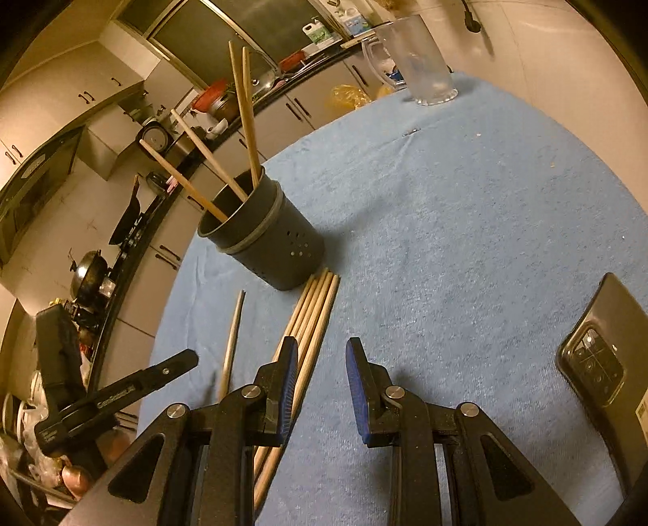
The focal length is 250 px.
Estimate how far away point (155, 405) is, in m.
0.29
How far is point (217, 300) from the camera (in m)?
0.32
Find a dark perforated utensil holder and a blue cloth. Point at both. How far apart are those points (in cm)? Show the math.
Dark perforated utensil holder: pixel (266, 234), depth ≈ 19.4 cm
Blue cloth: pixel (473, 234), depth ≈ 16.1 cm
Difference in the image plane ≈ 15.9 cm
Depth difference = 19.4 - 16.1 = 3.3 cm
Straight-line distance = √(difference in the image plane² + depth difference²) = √(15.9² + 3.3²) = 16.2 cm
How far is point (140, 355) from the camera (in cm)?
79.3
